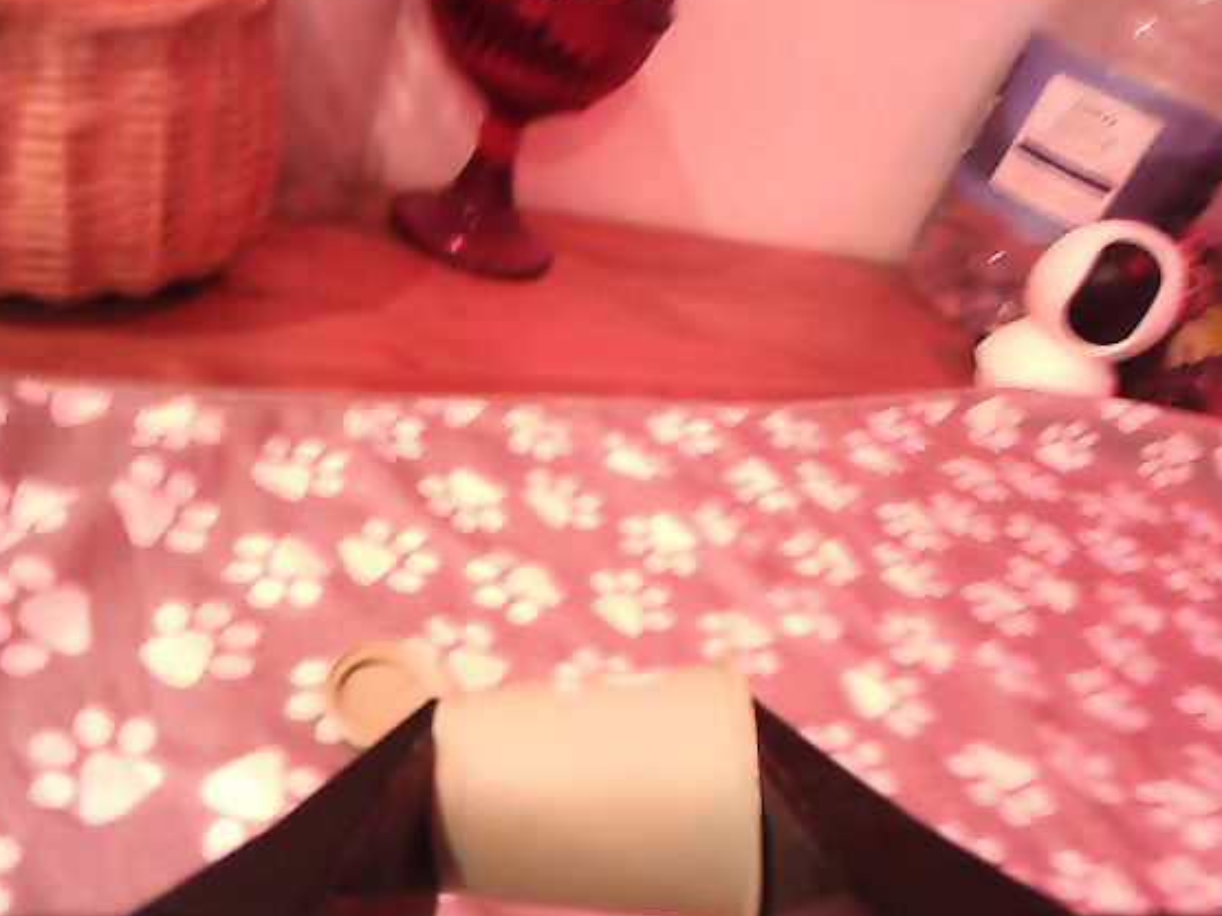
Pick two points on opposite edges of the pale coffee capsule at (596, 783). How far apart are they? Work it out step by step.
Real span ≈ 2.6 cm
Opposite edges: (593, 684), (600, 911)
Apparent span = √((600 - 593)² + (911 - 684)²) = 227 px
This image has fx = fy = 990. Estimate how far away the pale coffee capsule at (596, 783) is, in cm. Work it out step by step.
Depth = focal length · real span / apparent span = 990 · 2.6 / 227 = 11.3 cm
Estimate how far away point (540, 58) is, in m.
0.465
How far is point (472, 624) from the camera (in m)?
0.321
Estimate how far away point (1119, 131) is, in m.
0.600
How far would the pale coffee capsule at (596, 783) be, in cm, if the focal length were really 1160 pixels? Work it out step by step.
Depth = focal length · real span / apparent span = 1160 · 2.6 / 227 = 13.3 cm
